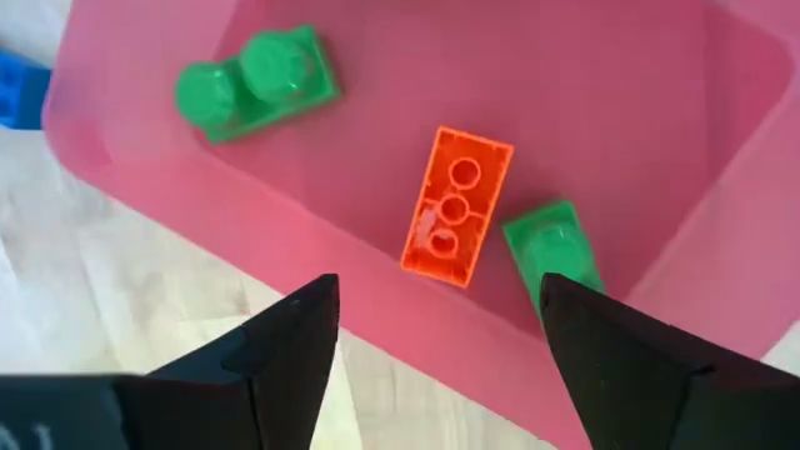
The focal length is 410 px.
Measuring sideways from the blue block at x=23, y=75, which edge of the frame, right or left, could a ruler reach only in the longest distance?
Right
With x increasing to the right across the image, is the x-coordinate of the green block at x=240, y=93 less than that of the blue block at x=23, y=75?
No
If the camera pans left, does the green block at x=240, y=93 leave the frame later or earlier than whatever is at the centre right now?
Later
